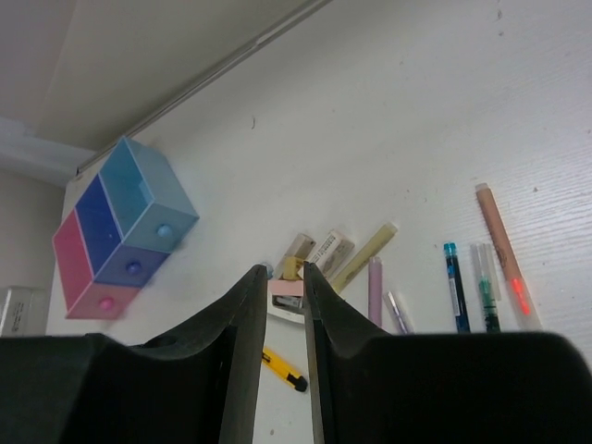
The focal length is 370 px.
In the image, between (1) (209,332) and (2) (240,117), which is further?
(2) (240,117)

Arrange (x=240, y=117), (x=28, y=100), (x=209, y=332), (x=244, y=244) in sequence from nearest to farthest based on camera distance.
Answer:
(x=209, y=332)
(x=244, y=244)
(x=240, y=117)
(x=28, y=100)

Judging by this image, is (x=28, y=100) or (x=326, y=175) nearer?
(x=326, y=175)

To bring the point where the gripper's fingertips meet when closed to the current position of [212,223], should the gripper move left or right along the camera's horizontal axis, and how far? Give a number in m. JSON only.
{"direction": "left", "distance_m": 0.109}

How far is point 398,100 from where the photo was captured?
14.69 inches

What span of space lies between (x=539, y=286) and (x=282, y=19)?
1.564 ft

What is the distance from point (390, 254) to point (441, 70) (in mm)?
187

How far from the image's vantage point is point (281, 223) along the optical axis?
0.42 m

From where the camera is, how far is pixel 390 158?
14.20 inches

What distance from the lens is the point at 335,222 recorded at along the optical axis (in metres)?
0.38

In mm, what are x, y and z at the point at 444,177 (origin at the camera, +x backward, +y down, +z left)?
(-326, -42, -131)

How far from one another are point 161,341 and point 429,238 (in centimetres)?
28.5

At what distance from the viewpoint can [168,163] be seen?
0.58 m

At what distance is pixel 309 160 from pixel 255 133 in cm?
10.6

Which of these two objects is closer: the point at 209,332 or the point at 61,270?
the point at 209,332

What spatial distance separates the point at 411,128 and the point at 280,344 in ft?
0.83

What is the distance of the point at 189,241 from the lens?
19.97 inches

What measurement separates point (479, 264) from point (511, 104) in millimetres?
140

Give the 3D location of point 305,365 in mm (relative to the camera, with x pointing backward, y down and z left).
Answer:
(-356, 138, -8)

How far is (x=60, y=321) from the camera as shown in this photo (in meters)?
0.66

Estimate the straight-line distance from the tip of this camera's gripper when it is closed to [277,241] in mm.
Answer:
268

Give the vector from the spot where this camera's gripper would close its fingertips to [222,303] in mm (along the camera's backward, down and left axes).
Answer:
(49, 3, 15)

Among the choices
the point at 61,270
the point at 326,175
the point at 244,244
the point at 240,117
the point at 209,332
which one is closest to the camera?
the point at 209,332

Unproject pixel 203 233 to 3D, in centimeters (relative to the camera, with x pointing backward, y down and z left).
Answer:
(-49.5, 1.2, 12.8)

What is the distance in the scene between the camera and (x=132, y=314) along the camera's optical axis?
54.1cm

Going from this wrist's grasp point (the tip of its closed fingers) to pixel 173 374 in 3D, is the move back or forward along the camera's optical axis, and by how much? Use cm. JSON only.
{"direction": "back", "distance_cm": 10.0}

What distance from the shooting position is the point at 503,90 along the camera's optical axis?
1.033ft
